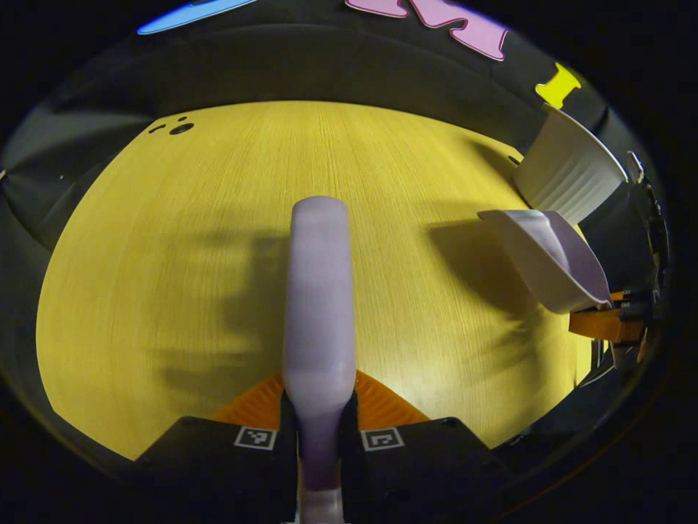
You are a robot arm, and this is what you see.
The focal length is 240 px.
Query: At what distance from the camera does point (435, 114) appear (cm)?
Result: Maybe 46.7 centimeters.
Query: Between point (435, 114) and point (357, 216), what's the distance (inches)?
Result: Looks like 19.7 inches.
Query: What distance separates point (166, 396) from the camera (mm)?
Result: The camera is 117 millimeters from point (166, 396).
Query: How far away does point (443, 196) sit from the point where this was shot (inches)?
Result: Roughly 11.8 inches.
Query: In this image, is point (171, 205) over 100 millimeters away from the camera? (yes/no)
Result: yes
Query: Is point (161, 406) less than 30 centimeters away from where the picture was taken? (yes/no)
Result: yes
